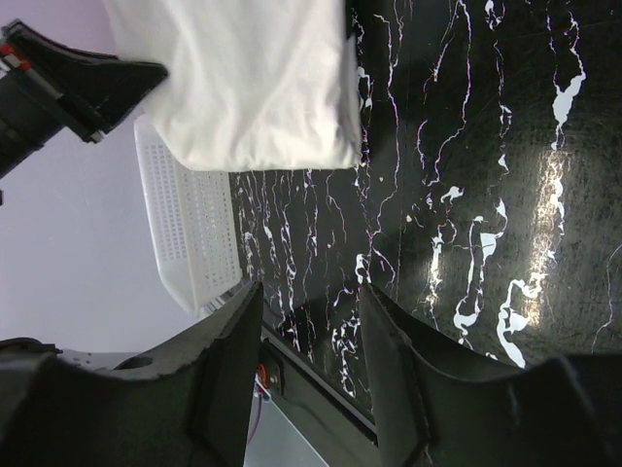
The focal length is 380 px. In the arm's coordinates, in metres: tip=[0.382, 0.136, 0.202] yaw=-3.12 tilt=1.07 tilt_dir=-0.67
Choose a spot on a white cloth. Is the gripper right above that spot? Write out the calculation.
White cloth: at (258, 94)
Going straight down, the gripper lands at: (543, 220)
Gap right in the image ≈ -0.234 m
Gap up in the image ≈ 0.093 m
Image right, in the arm's axes = (cos(yaw), sin(yaw)) = (cos(-3.12), sin(-3.12)) = (-1.000, -0.022)
Image up, in the arm's axes = (-sin(yaw), cos(yaw)) = (0.022, -1.000)
Move = gap right × image right + gap up × image up = -0.234 × (-1.000, -0.022) + 0.093 × (0.022, -1.000) = (0.236, -0.088) m
New position = tip + move = (0.382, 0.136) + (0.236, -0.088) = (0.618, 0.048) m
Length of the move = √(0.236² + (-0.088)²) = 0.252 m
Lined up (within 0.02 m)? 0.252 ≥ 0.02, so no
